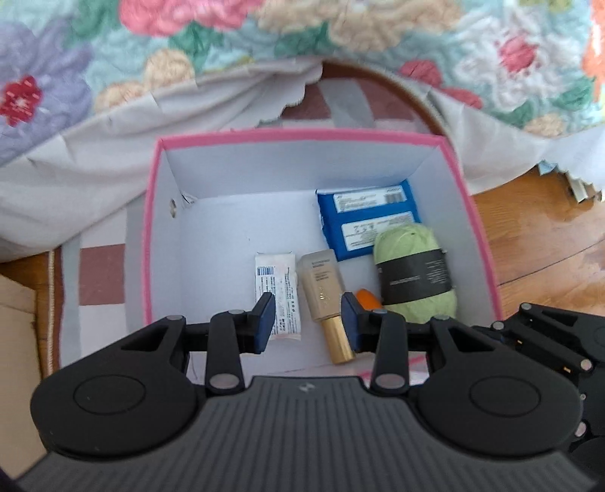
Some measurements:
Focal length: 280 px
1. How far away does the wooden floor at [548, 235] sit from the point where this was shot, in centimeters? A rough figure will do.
43
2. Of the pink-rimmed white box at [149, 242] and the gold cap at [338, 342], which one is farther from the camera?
gold cap
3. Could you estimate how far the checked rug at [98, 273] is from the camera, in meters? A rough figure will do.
0.26
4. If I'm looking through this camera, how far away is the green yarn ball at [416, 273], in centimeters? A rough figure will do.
25
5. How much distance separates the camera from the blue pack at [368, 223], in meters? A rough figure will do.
0.32
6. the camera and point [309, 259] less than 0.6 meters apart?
yes
